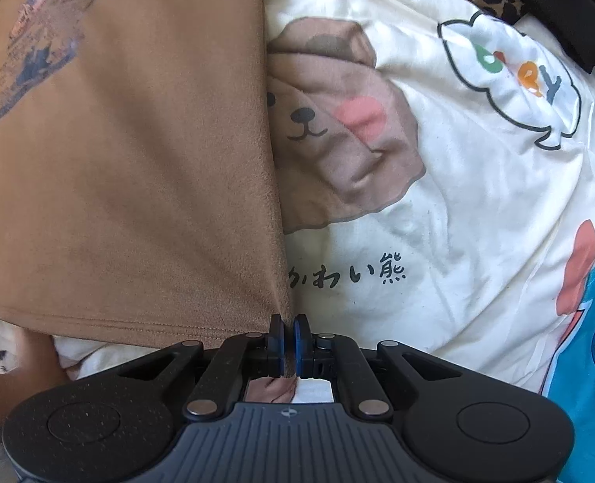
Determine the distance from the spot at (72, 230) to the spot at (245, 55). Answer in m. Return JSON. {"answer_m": 0.161}
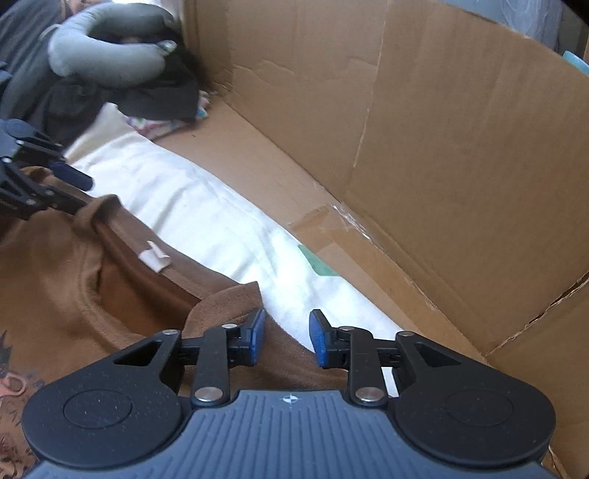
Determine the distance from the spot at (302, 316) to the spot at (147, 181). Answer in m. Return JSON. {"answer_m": 0.194}
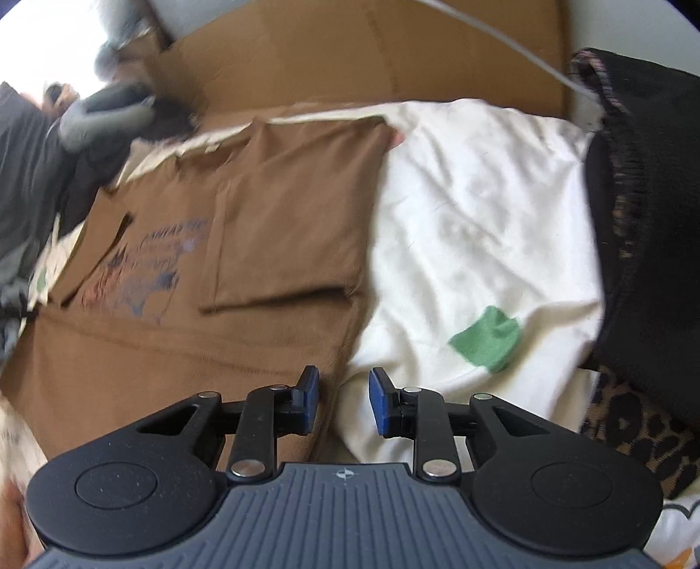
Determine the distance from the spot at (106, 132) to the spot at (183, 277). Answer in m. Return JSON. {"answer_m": 0.566}
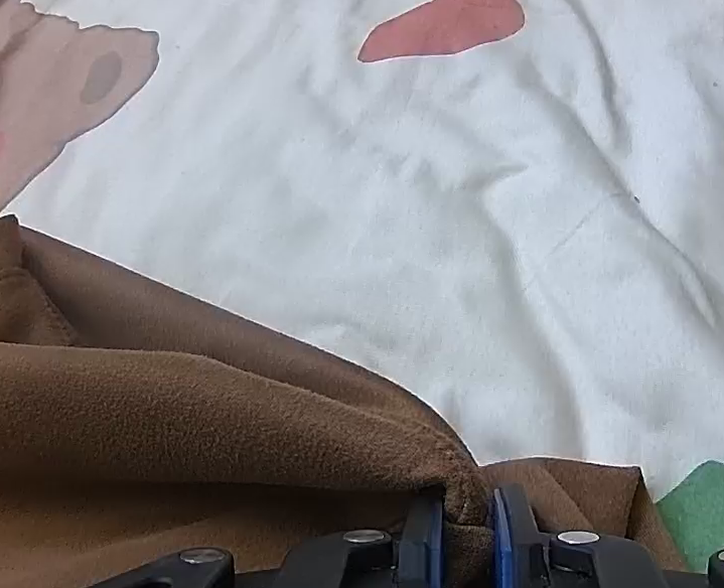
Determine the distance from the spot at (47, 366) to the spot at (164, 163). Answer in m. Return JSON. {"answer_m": 0.162}
